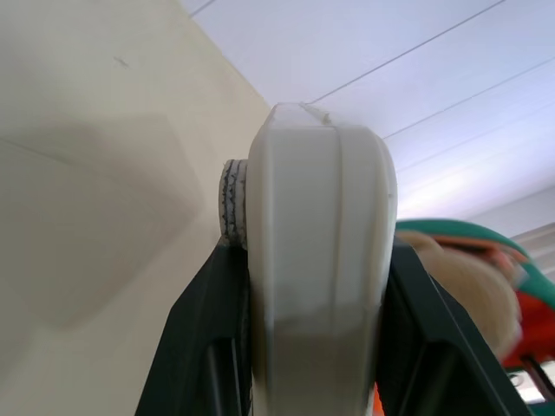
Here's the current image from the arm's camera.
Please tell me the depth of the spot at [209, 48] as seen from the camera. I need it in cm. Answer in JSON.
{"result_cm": 41.0}

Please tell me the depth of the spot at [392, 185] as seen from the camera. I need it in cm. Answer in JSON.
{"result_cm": 6.3}

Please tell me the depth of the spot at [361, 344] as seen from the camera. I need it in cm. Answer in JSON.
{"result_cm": 6.6}

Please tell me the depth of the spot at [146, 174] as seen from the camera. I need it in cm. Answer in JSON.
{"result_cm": 22.5}

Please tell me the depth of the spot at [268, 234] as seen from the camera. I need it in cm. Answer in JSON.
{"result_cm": 6.2}

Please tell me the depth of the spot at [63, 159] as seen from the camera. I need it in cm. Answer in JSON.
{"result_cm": 17.5}

